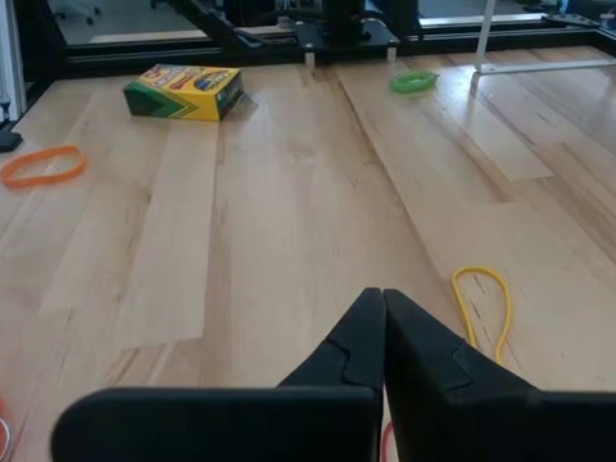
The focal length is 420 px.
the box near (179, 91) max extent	111 mm.
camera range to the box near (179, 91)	400 mm.
